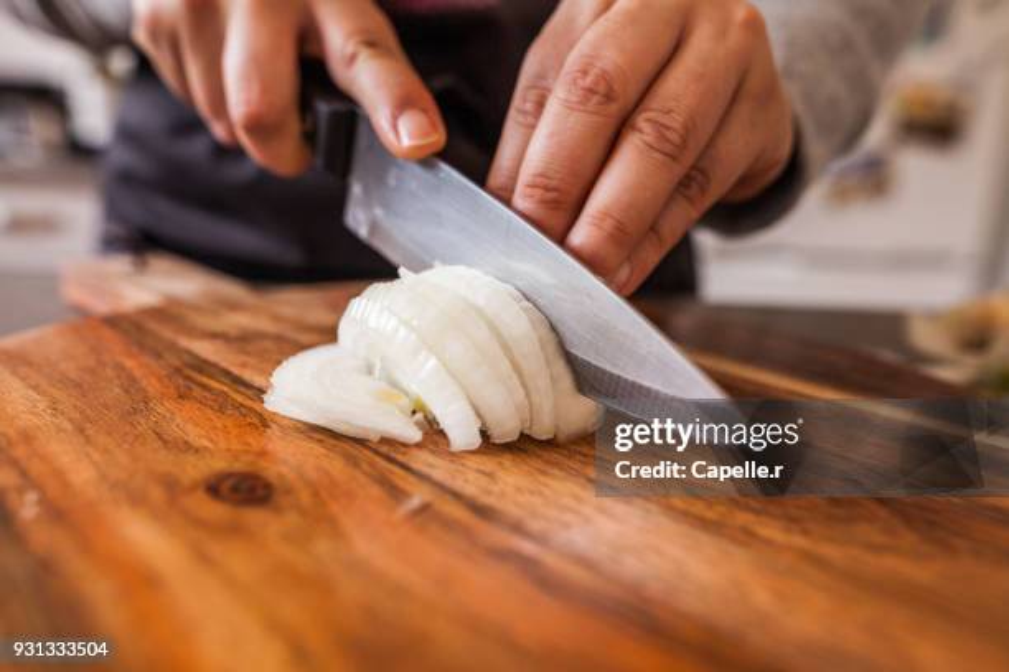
Input: What is the real-world size of the onion seen at [439, 366] at its longest (m)?
Output: 0.084
